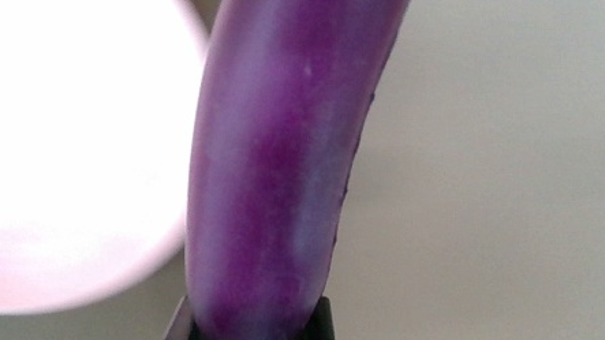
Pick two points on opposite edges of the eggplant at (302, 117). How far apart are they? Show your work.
True size ~ 3.7 cm
Opposite edges: (202, 89), (359, 133)
Apparent size = sqrt((359 - 202)**2 + (133 - 89)**2) = 163 px
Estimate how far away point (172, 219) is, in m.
0.241
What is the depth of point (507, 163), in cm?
27.5
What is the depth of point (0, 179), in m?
0.243
